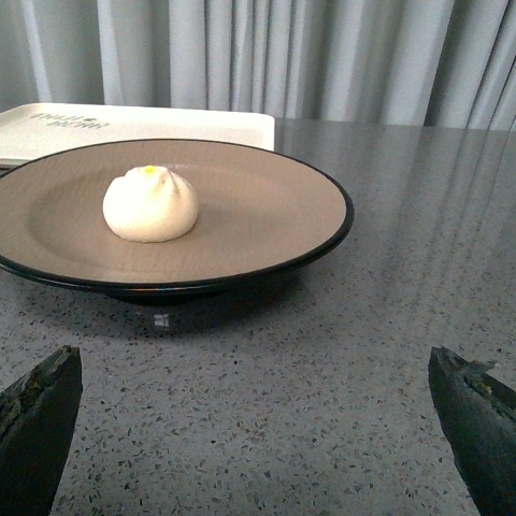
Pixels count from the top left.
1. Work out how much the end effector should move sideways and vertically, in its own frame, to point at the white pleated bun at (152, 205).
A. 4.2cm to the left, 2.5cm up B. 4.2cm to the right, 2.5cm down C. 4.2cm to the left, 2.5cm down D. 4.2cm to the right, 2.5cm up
C.
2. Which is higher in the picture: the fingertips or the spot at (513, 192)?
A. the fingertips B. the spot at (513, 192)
B.
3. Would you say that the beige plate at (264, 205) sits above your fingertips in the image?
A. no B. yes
B.
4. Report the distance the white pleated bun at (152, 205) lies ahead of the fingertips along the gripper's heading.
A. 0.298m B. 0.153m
B.
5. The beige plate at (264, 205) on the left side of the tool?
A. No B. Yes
A.
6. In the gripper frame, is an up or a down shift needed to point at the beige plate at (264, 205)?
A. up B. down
B.
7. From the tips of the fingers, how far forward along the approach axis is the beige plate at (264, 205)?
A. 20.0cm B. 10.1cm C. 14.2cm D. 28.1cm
A.
